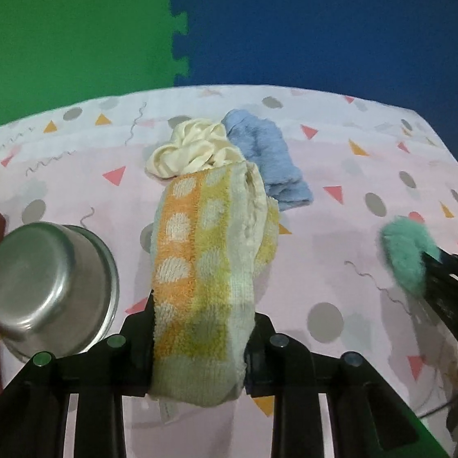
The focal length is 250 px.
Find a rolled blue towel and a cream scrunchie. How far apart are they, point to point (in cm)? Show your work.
Rolled blue towel: pixel (266, 160), depth ≈ 20.2 cm
Cream scrunchie: pixel (190, 149), depth ≈ 21.3 cm
Difference in the image plane ≈ 6.5 cm
Depth difference = 21.3 − 20.2 = 1.1 cm
Total distance = √(difference in the image plane² + depth difference²) = √(6.5² + 1.1²) = 6.6 cm
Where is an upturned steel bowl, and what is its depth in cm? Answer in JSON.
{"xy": [49, 282], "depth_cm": 14.1}
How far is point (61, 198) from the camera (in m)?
0.230
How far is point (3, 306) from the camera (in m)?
0.130
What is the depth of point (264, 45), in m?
0.301
